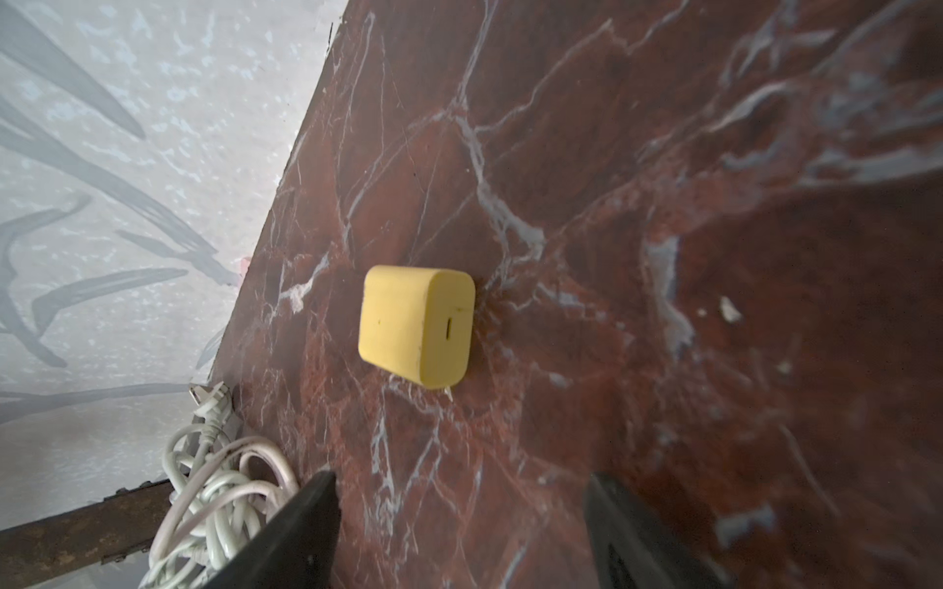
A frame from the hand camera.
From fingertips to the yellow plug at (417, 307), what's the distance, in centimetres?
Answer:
5.6
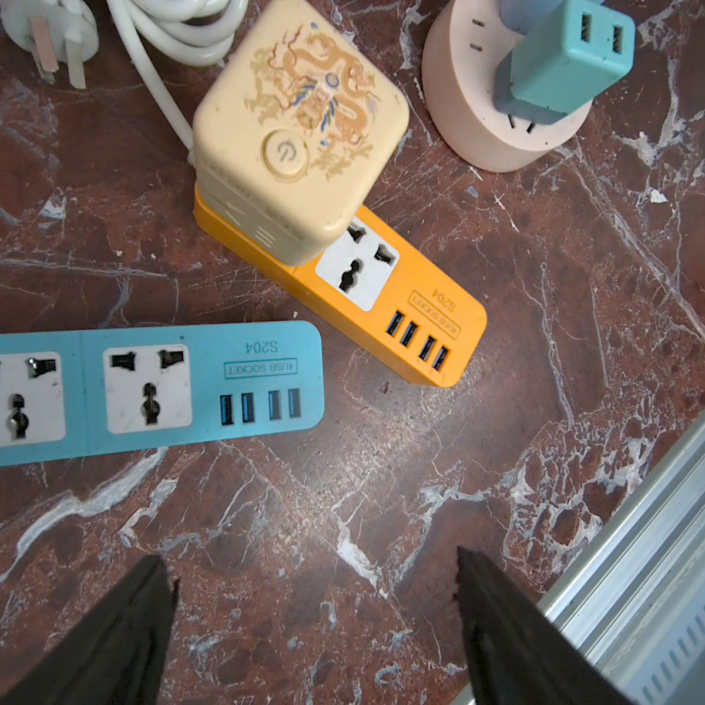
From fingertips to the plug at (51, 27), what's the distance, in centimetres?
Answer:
21.9
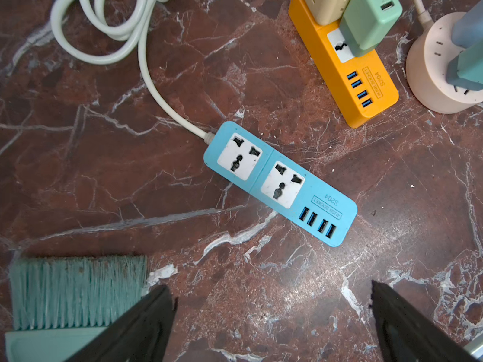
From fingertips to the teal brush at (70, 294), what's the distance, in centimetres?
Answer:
22.7
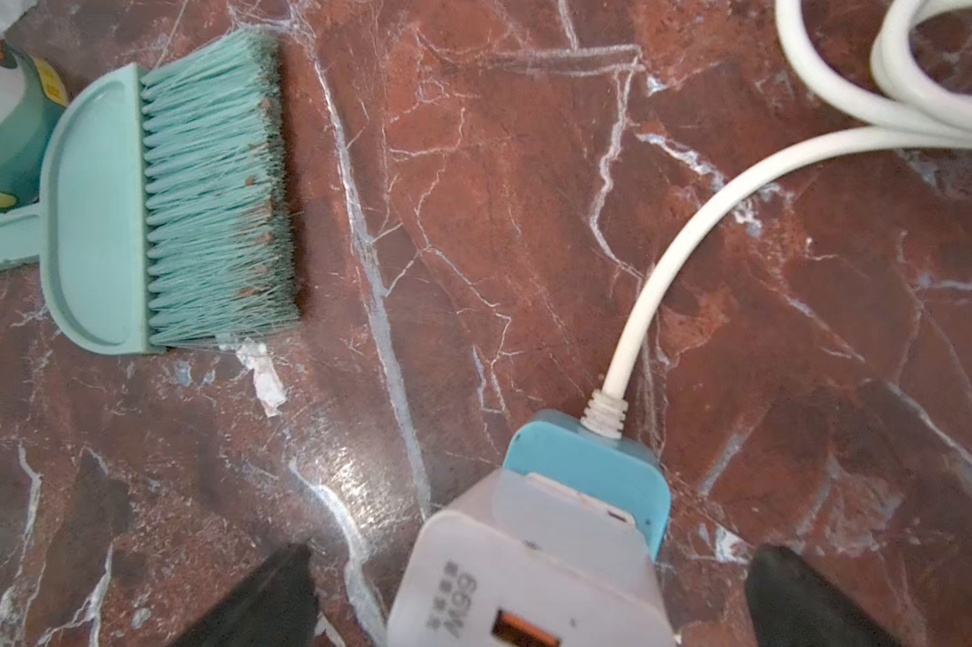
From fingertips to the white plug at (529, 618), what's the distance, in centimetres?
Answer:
1.2
